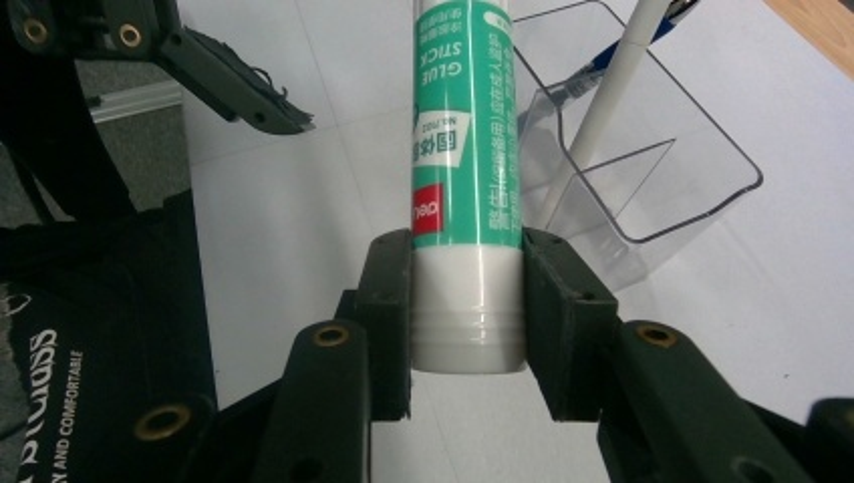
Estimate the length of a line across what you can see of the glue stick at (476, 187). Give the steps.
Actual size ≈ 2.3 cm
Endpoints: (413, 187), (516, 187)
Size in pixels = 516 - 413 = 103 px
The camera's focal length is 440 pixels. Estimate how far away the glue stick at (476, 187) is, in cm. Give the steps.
Distance = focal length × actual size / size in pixels = 440 × 2.3 / 103 = 9.8 cm
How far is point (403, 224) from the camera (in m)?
0.284
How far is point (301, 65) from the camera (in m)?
0.347
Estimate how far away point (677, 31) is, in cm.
36.6
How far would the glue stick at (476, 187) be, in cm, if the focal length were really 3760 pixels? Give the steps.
Distance = focal length × actual size / size in pixels = 3760 × 2.3 / 103 = 84.0 cm
